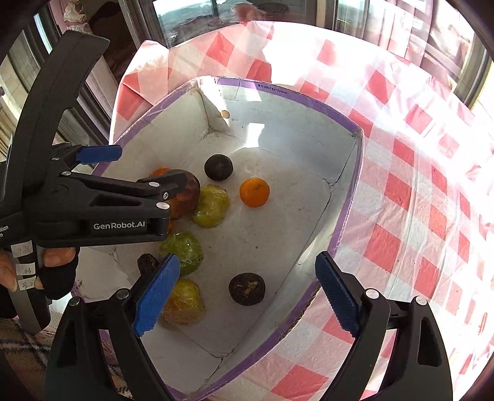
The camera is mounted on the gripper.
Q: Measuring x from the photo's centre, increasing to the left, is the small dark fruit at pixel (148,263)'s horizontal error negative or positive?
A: Positive
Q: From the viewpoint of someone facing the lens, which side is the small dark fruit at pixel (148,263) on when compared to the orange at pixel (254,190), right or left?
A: Right
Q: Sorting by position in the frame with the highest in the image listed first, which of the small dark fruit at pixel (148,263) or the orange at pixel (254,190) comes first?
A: The orange
